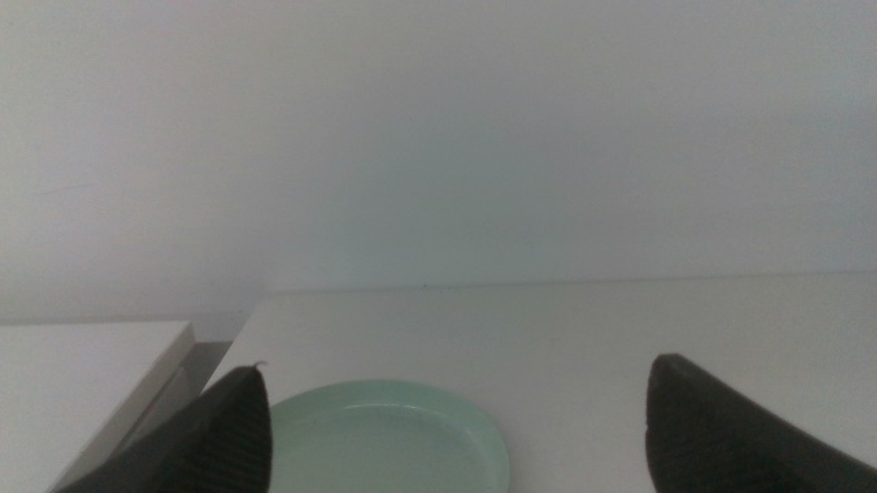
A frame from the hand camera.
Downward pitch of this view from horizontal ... 21 degrees
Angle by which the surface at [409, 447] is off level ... 1 degree
